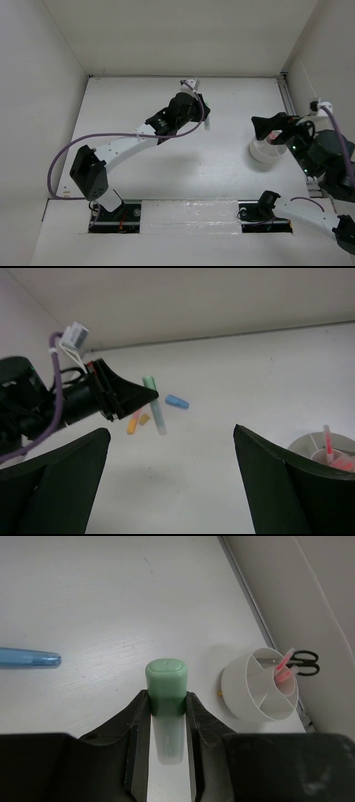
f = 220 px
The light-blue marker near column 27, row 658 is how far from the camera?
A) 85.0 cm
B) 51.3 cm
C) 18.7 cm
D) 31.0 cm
D) 31.0 cm
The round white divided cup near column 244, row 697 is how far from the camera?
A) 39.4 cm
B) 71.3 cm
A) 39.4 cm
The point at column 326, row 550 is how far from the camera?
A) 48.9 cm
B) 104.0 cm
A) 48.9 cm
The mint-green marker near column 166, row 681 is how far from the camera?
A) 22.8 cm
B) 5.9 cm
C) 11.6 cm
C) 11.6 cm
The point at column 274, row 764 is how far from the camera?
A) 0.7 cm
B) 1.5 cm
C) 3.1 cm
C) 3.1 cm
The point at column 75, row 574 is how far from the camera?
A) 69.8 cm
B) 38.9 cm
B) 38.9 cm
